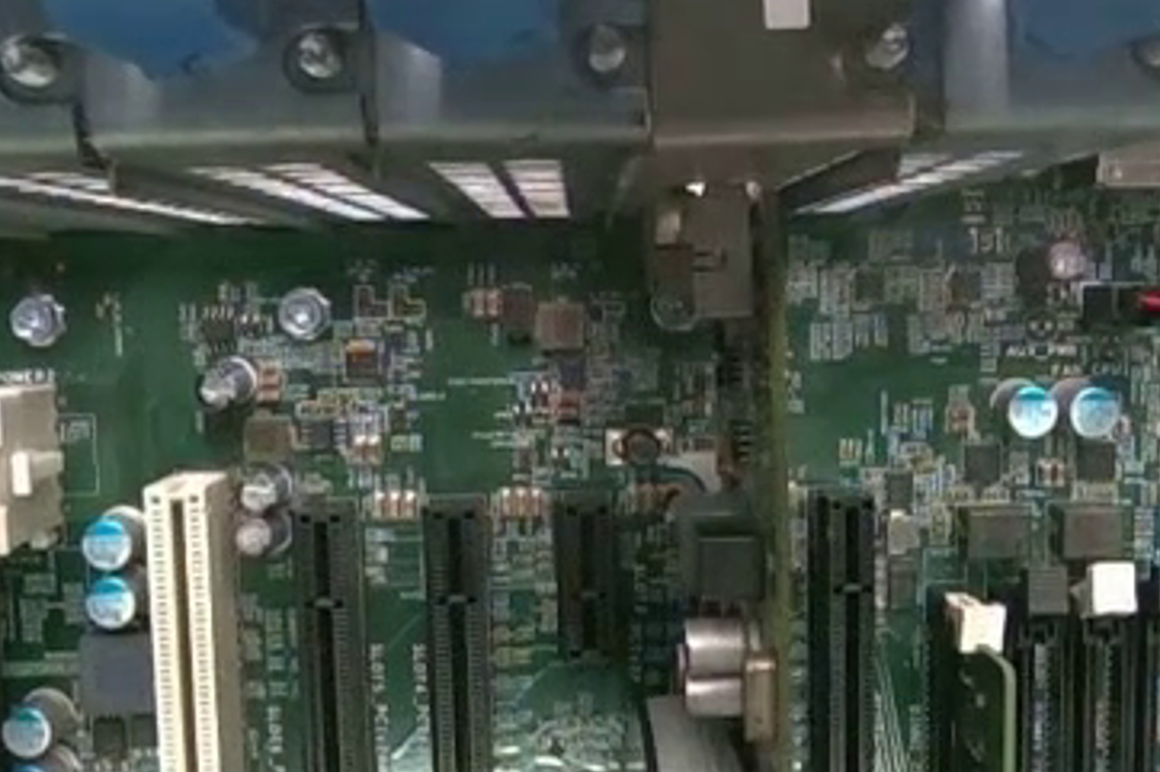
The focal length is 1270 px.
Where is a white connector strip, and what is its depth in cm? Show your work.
Position in the image: (190, 507)
Edges: (158, 726), (241, 722)
Size in the image = √((241 - 158)² + (726 - 722)²) = 83 px
Actual size ≈ 1.2 cm
Depth = focal length × actual size / size in the image = 1270 × 1.2 / 83 = 18.4 cm
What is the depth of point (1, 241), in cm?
19.6
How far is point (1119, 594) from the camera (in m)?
0.189
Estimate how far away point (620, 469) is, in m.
0.203
